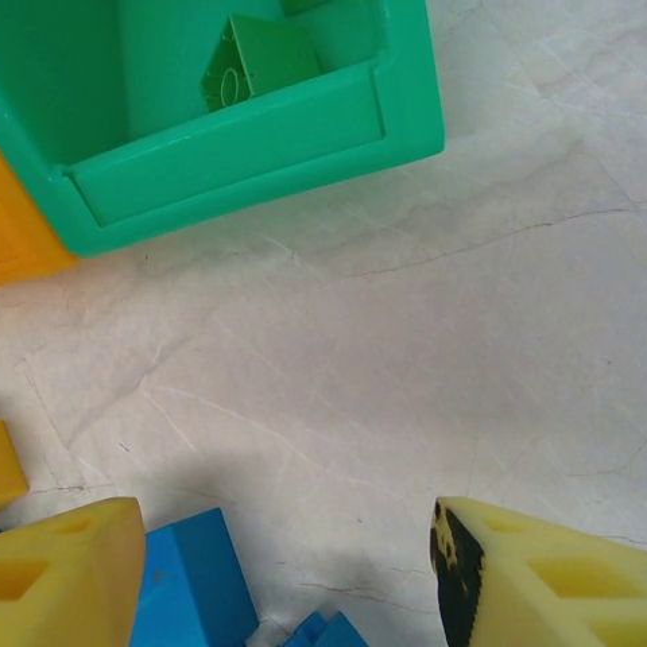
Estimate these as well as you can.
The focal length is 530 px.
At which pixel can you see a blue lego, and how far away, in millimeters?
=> (190, 581), 143 millimetres
